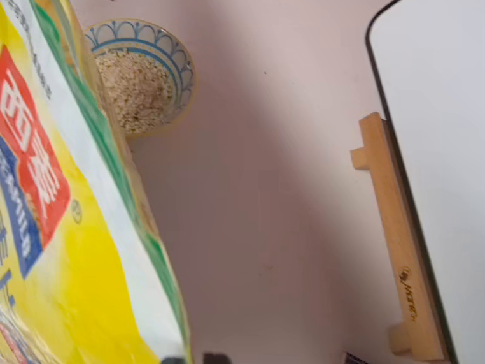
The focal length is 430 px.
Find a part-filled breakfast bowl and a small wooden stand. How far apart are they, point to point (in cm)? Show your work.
Part-filled breakfast bowl: at (144, 60), depth ~ 41.2 cm
Small wooden stand: at (415, 337), depth ~ 31.2 cm
Gap across the image ~ 29.2 cm
Depth gap = 41.2 - 31.2 = 10.0 cm
Total distance = sqrt(gap across the image**2 + depth gap**2) = sqrt(29.2**2 + 10.0**2) = 30.9 cm
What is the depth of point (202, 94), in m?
0.446
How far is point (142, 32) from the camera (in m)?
0.411
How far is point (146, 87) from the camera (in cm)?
40.4
